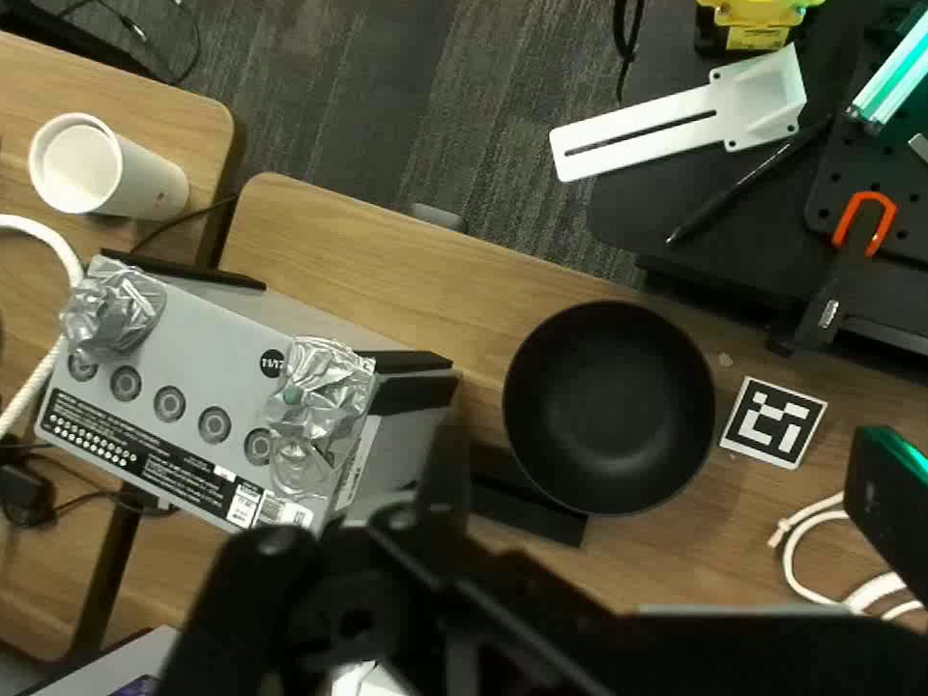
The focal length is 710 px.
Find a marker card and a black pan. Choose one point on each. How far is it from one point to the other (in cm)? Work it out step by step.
Marker card: at (772, 422), depth ~ 57.7 cm
Black pan: at (609, 405), depth ~ 61.3 cm
Gap in the image plane ~ 12.9 cm
Depth gap = 61.3 - 57.7 = 3.6 cm
Total distance = sqrt(gap in the image plane**2 + depth gap**2) = sqrt(12.9**2 + 3.6**2) = 13.4 cm
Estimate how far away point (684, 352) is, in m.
0.563
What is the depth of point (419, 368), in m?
0.541
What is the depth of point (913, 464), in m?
0.137
